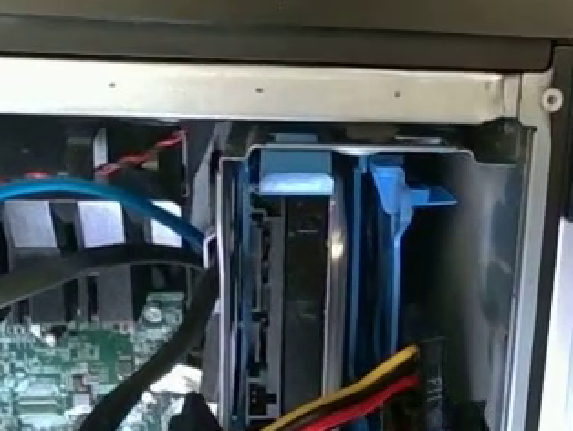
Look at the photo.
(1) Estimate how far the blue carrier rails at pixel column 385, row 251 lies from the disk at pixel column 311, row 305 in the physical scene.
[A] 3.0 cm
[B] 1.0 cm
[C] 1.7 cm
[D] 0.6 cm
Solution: [A]
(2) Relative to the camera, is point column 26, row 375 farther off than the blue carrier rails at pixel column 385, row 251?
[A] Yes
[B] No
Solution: [A]
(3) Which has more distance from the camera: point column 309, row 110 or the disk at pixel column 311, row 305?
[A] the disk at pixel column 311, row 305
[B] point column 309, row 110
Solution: [A]
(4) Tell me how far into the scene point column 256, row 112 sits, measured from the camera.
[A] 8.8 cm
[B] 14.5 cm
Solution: [B]
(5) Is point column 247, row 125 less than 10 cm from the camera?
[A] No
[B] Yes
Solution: [A]
